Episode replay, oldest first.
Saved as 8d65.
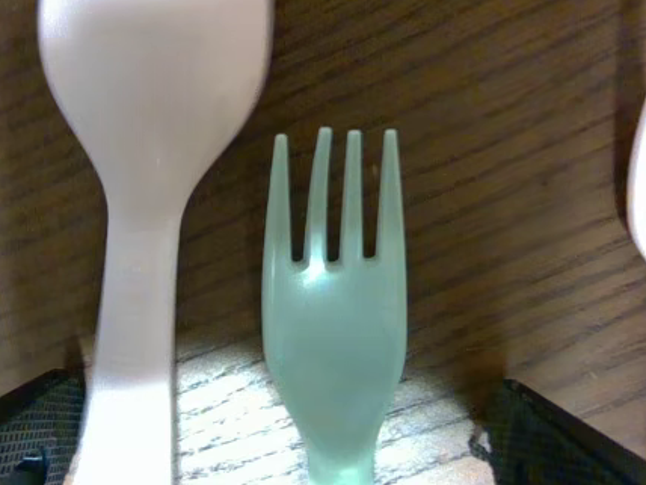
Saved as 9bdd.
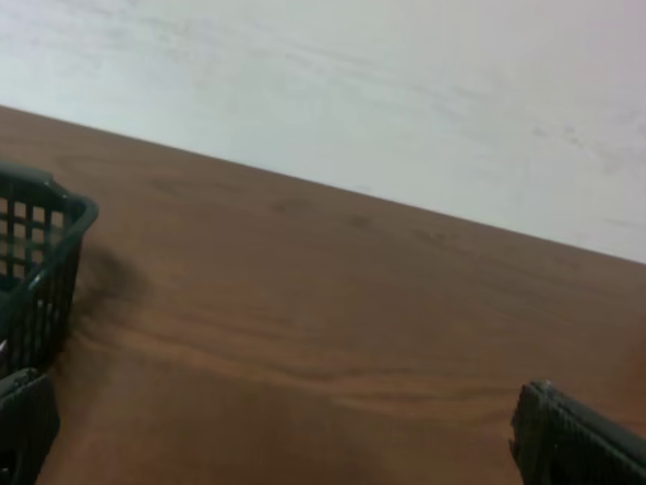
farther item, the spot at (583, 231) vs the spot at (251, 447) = the spot at (583, 231)
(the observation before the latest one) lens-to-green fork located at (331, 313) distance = 87 millimetres
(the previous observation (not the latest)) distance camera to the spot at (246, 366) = 94 millimetres
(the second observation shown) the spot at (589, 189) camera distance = 609 millimetres
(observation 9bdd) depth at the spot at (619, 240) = 648 millimetres
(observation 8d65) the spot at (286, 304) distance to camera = 86 millimetres
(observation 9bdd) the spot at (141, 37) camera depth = 518 millimetres
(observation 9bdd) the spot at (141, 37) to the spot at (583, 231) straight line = 579 millimetres
